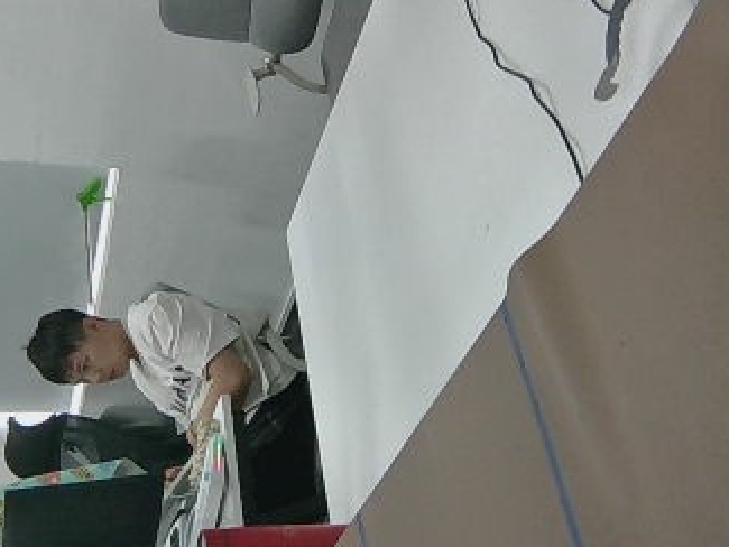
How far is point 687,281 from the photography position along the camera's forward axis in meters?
0.62

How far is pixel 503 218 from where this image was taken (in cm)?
106.5

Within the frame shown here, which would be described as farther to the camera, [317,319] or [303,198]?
[303,198]

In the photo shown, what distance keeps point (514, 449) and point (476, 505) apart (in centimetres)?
8.5

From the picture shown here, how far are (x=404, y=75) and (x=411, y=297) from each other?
0.29 meters

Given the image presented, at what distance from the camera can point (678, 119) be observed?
62.8 centimetres

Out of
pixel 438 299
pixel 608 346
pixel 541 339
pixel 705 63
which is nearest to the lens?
pixel 705 63

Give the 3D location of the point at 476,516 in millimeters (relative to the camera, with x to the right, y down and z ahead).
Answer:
(91, 199, 874)

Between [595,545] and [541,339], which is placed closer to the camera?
[595,545]

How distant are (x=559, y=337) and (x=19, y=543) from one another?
166.7 centimetres

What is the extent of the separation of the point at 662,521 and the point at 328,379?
3.205 ft

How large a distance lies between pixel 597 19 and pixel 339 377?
2.547 ft

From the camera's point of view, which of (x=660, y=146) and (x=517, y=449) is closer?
(x=660, y=146)

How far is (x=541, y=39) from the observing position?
100.4 centimetres

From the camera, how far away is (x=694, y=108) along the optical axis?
2.015ft

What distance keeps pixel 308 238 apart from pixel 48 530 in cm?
89.2

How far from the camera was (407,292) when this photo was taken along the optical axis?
1.31m

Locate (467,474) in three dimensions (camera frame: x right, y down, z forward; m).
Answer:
(0.085, 0.167, 0.889)

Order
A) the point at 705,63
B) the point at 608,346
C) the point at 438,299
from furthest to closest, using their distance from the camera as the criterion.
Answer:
the point at 438,299, the point at 608,346, the point at 705,63

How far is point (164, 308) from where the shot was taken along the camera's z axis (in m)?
2.67

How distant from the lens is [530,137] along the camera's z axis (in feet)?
3.34

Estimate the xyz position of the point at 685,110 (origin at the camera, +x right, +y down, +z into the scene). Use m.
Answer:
(0.190, -0.097, 0.623)

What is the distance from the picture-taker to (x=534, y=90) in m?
1.01
